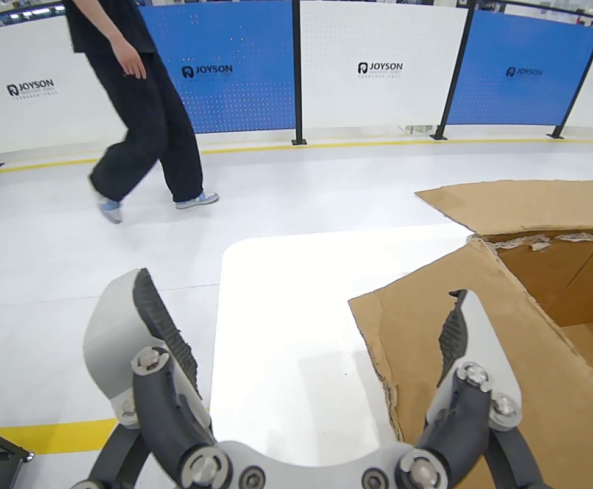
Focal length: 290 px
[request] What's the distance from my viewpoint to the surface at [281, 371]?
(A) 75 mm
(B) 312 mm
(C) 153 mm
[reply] B
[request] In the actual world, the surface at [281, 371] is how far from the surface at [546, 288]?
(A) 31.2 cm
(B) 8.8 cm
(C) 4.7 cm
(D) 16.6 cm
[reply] A
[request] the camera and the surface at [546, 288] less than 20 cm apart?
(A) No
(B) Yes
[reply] A
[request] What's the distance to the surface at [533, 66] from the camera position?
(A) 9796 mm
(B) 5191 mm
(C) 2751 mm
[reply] C
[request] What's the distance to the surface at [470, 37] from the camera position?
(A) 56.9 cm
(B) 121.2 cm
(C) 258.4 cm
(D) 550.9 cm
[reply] C
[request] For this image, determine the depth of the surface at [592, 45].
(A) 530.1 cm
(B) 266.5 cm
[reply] B
